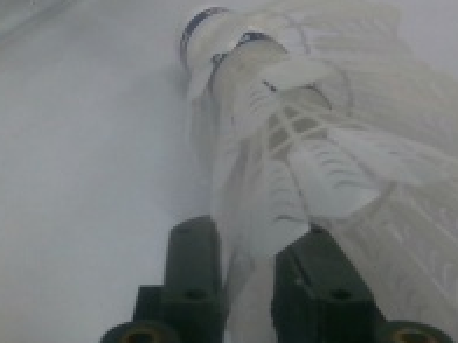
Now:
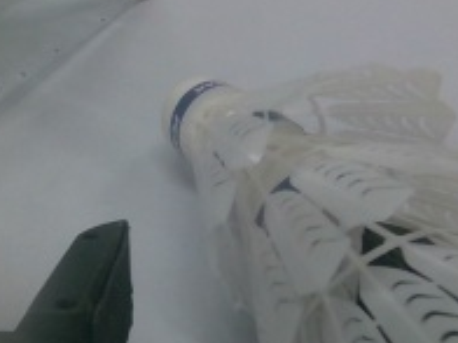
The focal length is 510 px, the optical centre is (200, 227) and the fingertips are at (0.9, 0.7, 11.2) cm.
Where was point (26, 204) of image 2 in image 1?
[49, 99]
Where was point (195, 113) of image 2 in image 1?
[201, 31]
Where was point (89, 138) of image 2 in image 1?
[112, 53]
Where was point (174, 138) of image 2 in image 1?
[182, 54]
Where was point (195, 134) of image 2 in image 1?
[198, 49]
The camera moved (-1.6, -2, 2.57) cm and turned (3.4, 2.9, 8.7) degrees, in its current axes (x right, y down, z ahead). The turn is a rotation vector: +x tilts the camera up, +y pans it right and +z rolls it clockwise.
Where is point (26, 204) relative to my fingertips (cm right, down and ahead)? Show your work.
Same point in image 1: (49, 99)
Lens distortion: small
With the camera's turn undone = (49, 99) rotated by (-3.4, -2.9, -8.7) degrees = (7, 155)
Disparity in y = 155 - 204 = -49 px
Pixels from centre = 155 - 227 = -72 px
Depth = (focal length * move down - pixels from centre * move ahead) / disparity = (510 * (-2) - (-72) * 2.57) / (-49) = (-1020 - (-185.04)) / (-49) = -834.96 / (-49) = 17.0 cm
Right of the camera = (x - centre x) * depth / focal length = (26 - 200) * 17.0 / 510 = -5.8 cm
Down from the camera = (y - centre y) * depth / focal length = (204 - 227) * 17.0 / 510 = -0.8 cm
From the fingertips = (right, down, depth) - fingertips = (-5.8, -0.8, 17.0) - (0.9, 0.7, 11.2) = (-6.7, -1.5, 5.8) cm
Would closing now pinch that exact spot? no
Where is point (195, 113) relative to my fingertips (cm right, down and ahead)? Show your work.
Same point in image 1: (201, 31)
Lens distortion: small
With the camera's turn undone = (201, 31) rotated by (-3.4, -2.9, -8.7) degrees = (149, 68)
Disparity in x = 149 - 195 = -46 px
Pixels from centre = 149 - 200 = -51 px
Depth = (focal length * move right - pixels from centre * move ahead) / disparity = (510 * (-1.6) - (-51) * 2.57) / (-46) = (-816 - (-131.07)) / (-46) = -684.93 / (-46) = 14.9 cm
Right of the camera = (x - centre x) * depth / focal length = (195 - 200) * 14.9 / 510 = -0.1 cm
Down from the camera = (y - centre y) * depth / focal length = (113 - 227) * 14.9 / 510 = -3.3 cm
From the fingertips = (right, down, depth) - fingertips = (-0.1, -3.3, 14.9) - (0.9, 0.7, 11.2) = (-1.0, -4.0, 3.7) cm
Would closing now pinch that exact spot? no
